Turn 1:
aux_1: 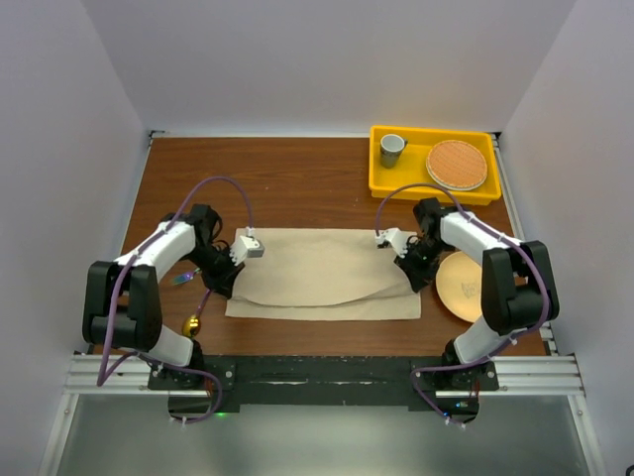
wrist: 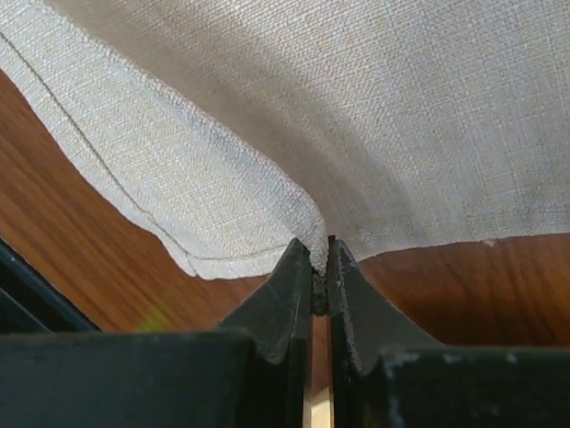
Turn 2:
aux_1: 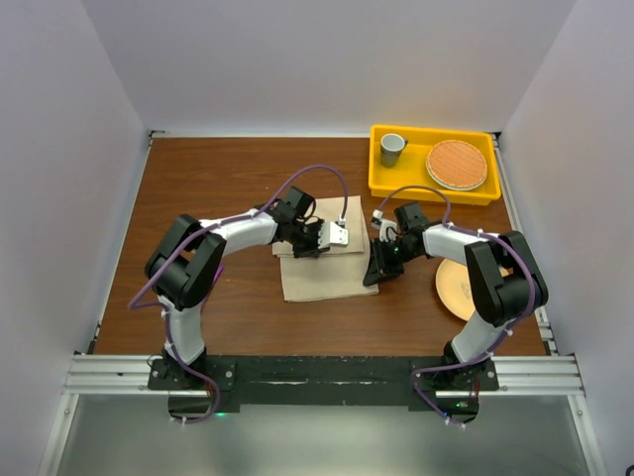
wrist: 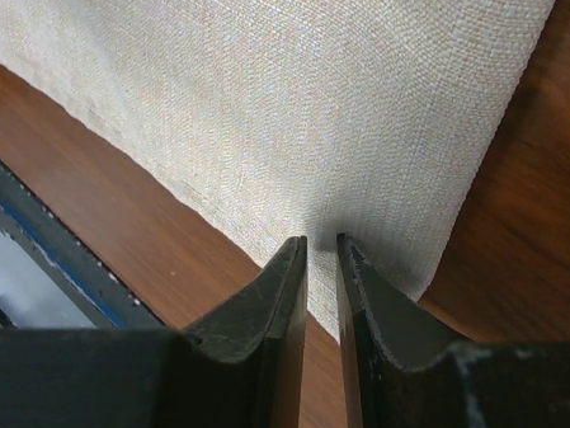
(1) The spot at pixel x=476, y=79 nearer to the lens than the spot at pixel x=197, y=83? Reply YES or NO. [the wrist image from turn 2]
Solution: YES
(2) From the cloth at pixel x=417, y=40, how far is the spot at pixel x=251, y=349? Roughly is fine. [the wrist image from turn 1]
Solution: Roughly 0.10 meters
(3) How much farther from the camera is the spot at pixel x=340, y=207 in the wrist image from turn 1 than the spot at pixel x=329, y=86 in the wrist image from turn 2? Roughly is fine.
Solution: 0.04 meters
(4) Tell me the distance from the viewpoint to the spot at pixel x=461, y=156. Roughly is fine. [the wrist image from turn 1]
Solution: Roughly 0.13 meters
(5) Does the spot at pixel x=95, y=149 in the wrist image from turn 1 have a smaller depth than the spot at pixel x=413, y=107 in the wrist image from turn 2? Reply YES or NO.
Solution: NO
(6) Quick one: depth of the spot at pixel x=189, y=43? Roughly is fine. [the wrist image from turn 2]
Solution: Roughly 0.15 meters
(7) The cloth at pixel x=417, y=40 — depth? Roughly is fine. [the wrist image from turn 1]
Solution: Roughly 0.12 meters
